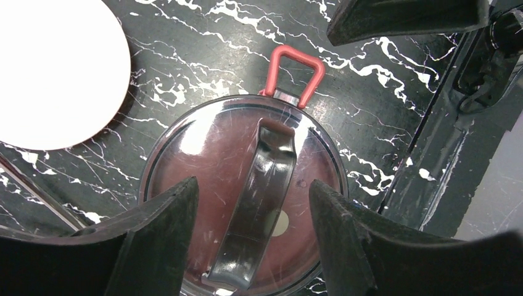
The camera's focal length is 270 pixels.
| the dark handle lateral position vs fingertips | Right: 0.5 centimeters |
| the slim rod left-right relation to gripper | Left |
| end effector approach distance the slim rod | 7.9 centimeters |
